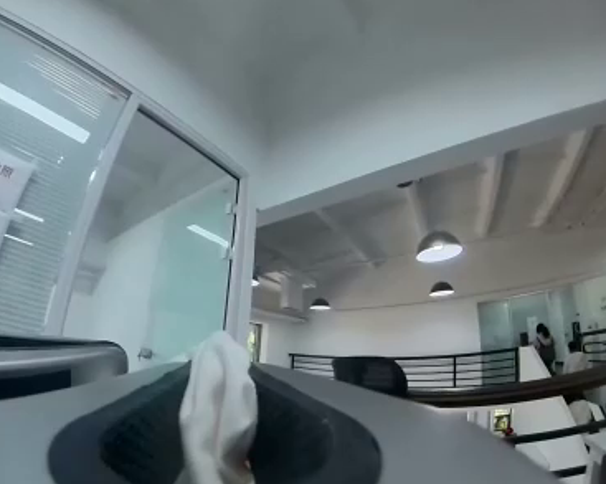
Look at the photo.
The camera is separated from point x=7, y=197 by 0.46 metres.
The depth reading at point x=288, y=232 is 4.90 metres.
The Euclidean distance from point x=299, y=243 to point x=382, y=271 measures 2.39 metres.
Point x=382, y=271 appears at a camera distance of 6.36 metres.
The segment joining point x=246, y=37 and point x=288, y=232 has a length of 3.49 metres.
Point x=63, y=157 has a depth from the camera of 0.66 metres.
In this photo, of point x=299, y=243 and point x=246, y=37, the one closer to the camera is point x=246, y=37.
